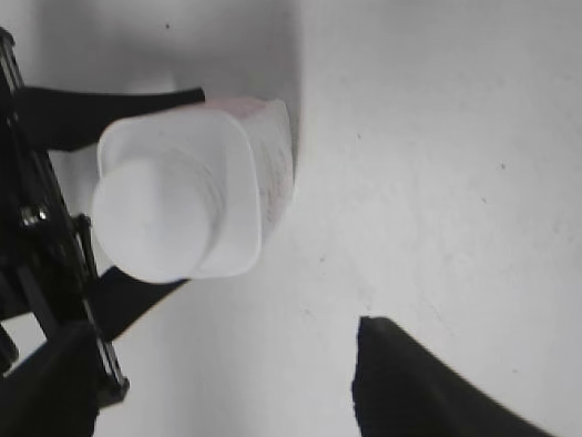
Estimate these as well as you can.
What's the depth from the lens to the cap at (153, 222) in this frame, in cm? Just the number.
15.8
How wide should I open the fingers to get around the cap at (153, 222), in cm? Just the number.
3.8
